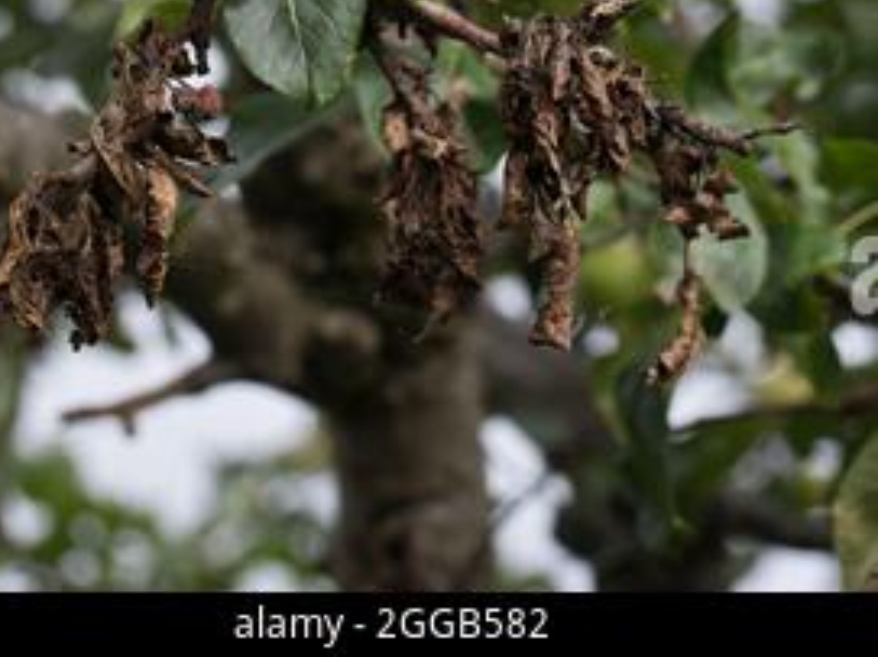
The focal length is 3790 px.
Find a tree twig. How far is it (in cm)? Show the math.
Position in the image: (153, 396)
Opposite edges: (66, 422), (234, 370)
Size in pixels = sqrt((234 - 66)^2 + (422 - 370)^2) = 176 px
Actual size ≈ 8.3 cm
Depth = focal length * actual size / size in pixels = 3790 * 8.3 / 176 = 178.7 cm
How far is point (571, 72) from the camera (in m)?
1.175
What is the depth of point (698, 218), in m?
1.218
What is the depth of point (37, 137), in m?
1.633
